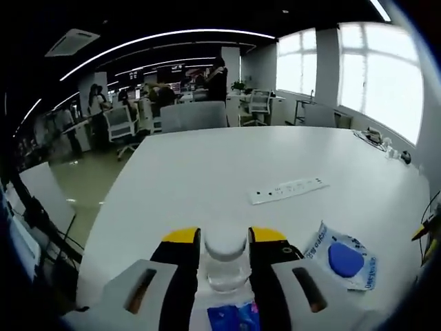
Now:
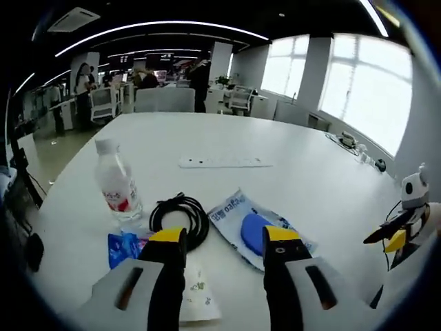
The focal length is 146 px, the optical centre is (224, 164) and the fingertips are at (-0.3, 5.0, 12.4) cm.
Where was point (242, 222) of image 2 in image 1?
[328, 252]
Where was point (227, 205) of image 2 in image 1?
[316, 241]
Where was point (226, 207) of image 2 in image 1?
[315, 243]
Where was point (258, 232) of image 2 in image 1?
[344, 258]
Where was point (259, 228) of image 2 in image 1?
[344, 255]
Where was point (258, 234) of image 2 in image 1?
[345, 261]
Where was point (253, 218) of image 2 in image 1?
[336, 246]
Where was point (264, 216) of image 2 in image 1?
[342, 242]
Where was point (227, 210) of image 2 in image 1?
[317, 245]
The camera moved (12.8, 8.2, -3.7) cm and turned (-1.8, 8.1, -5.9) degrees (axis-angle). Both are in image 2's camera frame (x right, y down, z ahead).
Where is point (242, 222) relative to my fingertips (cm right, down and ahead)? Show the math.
Same point in image 1: (328, 252)
Lens distortion: too large to triangulate
Estimated depth ≈ 26.5 cm
Right of the camera ≈ 3.3 cm
Down from the camera ≈ 11.2 cm
From the fingertips = (right, down, depth) − fingertips = (3.3, 11.2, 26.5) − (-0.3, 5.0, 12.4) = (3.6, 6.2, 14.1) cm
Would closing now pinch that exact spot? no
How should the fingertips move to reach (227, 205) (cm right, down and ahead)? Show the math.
Same point in image 1: (316, 241)
Lens distortion: too large to triangulate
Estimated depth ≈ 28.5 cm
Right of the camera ≈ 0.4 cm
Down from the camera ≈ 8.2 cm
From the fingertips = (right, down, depth) − fingertips = (0.4, 8.2, 28.5) − (-0.3, 5.0, 12.4) = (0.7, 3.2, 16.1) cm
Would closing now pinch that exact spot? no
